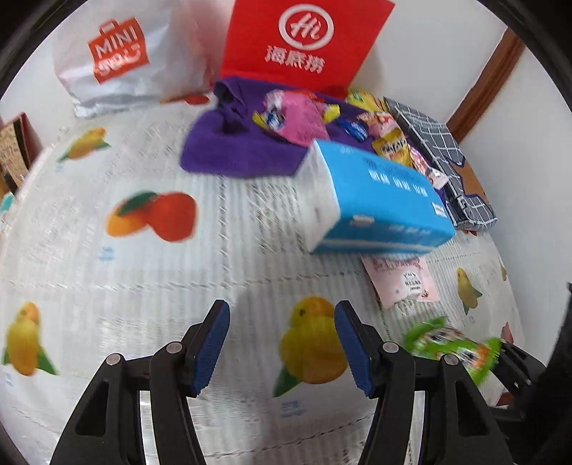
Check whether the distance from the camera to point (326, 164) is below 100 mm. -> Nope
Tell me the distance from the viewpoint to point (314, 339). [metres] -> Roughly 0.145 m
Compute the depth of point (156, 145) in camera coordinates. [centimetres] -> Roughly 19.9 cm
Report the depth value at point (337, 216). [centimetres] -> Roughly 13.9 cm
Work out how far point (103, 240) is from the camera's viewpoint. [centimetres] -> Roughly 13.4 cm
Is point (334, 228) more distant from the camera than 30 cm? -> Nope
